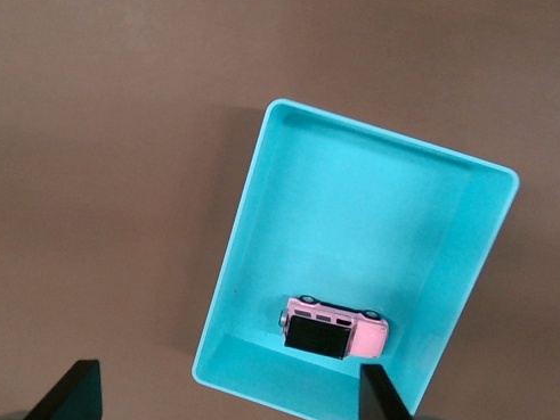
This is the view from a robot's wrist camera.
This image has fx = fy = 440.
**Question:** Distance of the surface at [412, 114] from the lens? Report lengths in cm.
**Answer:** Approximately 48.4 centimeters.

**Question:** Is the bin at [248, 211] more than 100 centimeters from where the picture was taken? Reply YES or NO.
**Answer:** NO

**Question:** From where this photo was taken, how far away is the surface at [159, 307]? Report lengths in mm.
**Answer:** About 564 millimeters from the camera.

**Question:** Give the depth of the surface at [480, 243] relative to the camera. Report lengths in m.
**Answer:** Close to 0.406 meters.

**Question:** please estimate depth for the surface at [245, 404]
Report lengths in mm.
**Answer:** I'd say 579 millimeters.

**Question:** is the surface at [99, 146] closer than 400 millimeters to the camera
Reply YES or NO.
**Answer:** NO

